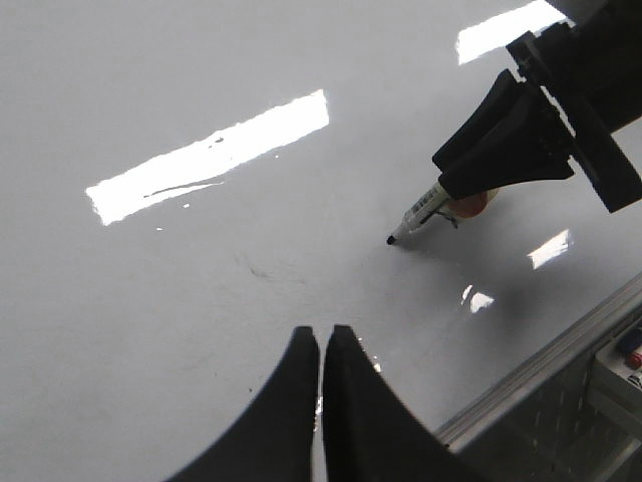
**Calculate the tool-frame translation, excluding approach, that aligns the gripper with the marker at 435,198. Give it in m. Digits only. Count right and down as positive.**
(0.08, 0.03)

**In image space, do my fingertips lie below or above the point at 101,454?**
above

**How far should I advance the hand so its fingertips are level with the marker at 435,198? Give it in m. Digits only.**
0.22

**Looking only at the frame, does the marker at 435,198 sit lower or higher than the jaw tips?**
higher

